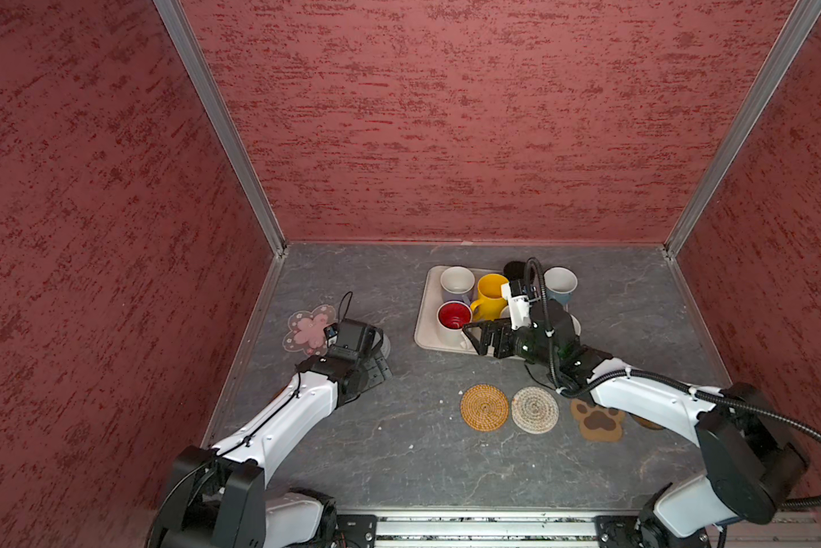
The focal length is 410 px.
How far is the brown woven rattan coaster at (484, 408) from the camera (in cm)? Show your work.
Actual size ~ 10.6 cm
Edges: (467, 424), (501, 391)
Size in pixels = sqrt((501 - 467)**2 + (424 - 391)**2) = 47 px
Depth = focal length * actual size / size in pixels = 410 * 10.6 / 47 = 92.5 cm
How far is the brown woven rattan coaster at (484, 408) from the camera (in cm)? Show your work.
Actual size ~ 10.2 cm
Edges: (467, 391), (501, 424)
Size in pixels = sqrt((501 - 467)**2 + (424 - 391)**2) = 47 px
Depth = focal length * actual size / size in pixels = 410 * 10.2 / 47 = 89.0 cm
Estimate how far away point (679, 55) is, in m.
0.850
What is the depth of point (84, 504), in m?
0.628
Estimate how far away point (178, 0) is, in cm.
78.3
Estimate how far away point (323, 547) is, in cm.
68.1
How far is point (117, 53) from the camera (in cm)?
68.3
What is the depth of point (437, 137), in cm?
99.1
